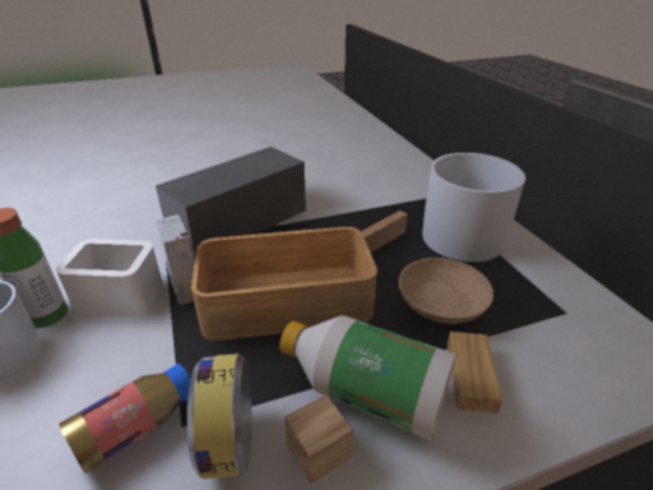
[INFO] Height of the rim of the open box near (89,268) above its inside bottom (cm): 4.7
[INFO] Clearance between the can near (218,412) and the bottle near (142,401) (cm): 1.4
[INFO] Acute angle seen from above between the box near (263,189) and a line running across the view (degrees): 44
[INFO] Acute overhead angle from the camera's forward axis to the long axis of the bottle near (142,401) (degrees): 47
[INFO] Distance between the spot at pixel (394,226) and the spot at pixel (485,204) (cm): 12.2
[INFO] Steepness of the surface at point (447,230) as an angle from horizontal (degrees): 89
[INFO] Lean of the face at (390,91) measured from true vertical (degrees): 0
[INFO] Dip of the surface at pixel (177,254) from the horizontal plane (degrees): 90
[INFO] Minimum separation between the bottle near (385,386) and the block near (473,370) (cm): 0.7
